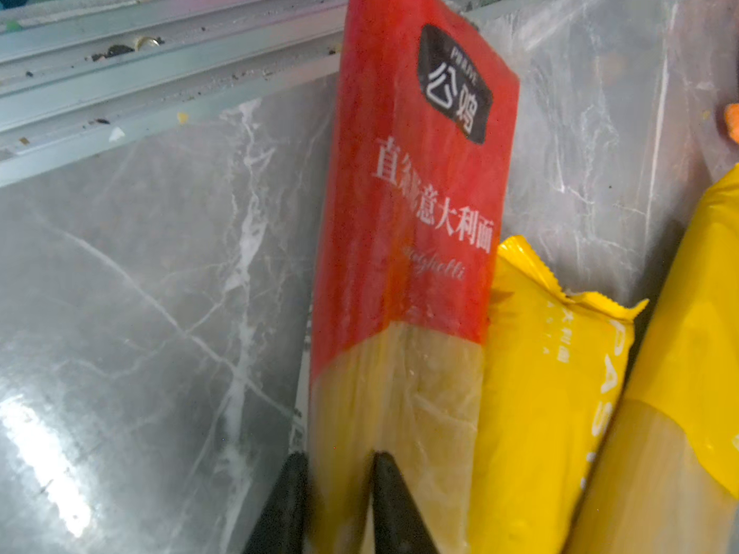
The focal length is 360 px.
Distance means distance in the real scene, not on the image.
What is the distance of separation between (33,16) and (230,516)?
7.66 inches

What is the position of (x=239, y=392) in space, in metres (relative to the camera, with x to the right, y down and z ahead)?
(-0.043, 0.035, 0.113)

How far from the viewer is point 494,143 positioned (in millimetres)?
134

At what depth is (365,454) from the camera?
0.09 m

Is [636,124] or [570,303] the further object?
[636,124]

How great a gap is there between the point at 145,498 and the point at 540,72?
23.4 cm

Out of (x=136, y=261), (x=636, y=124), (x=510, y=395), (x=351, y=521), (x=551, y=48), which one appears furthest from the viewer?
(x=636, y=124)

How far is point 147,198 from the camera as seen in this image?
105 mm

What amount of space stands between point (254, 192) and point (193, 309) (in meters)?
0.04

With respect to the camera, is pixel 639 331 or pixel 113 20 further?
pixel 639 331

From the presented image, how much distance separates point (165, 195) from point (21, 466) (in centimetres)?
8.0

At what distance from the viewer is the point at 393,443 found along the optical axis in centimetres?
10.1

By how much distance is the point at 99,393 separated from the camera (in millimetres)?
97

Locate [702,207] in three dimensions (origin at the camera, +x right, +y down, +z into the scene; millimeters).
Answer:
(177, -35, 205)

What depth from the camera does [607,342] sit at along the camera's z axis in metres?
0.15

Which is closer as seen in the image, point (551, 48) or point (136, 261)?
point (136, 261)

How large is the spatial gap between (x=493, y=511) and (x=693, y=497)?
0.09m

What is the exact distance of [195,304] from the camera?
0.11 m

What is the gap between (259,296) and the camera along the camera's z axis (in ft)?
0.39

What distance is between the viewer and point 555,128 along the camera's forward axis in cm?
18.4

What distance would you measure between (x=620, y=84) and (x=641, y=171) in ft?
0.15

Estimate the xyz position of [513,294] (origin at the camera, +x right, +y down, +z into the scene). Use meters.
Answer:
(0.052, 0.006, 0.136)

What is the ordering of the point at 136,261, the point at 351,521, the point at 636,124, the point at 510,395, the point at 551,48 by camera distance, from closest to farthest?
the point at 351,521
the point at 136,261
the point at 510,395
the point at 551,48
the point at 636,124
